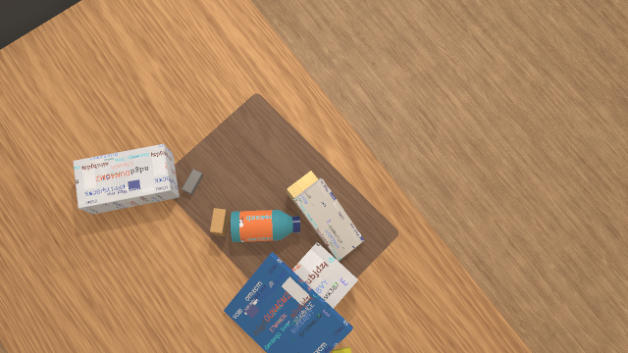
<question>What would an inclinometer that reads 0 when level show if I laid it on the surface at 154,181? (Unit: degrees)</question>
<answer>about 0°</answer>
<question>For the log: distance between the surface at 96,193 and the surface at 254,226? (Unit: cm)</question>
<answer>about 27.4 centimetres</answer>
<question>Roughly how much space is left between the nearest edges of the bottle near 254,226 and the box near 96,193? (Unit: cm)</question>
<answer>about 10.6 centimetres</answer>
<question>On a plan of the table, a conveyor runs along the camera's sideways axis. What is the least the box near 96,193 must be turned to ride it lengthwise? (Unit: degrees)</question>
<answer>about 12°</answer>
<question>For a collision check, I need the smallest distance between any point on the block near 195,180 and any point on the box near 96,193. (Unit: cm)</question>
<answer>about 0.9 centimetres</answer>
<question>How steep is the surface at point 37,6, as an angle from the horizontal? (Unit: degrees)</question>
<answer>about 90°</answer>
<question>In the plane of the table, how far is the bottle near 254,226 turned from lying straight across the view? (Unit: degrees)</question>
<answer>about 3°</answer>
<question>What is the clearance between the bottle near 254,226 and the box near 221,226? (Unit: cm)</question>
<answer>about 0.8 centimetres</answer>
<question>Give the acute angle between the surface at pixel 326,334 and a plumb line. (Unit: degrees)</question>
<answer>about 56°</answer>
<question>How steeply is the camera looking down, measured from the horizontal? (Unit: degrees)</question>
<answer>about 77°</answer>
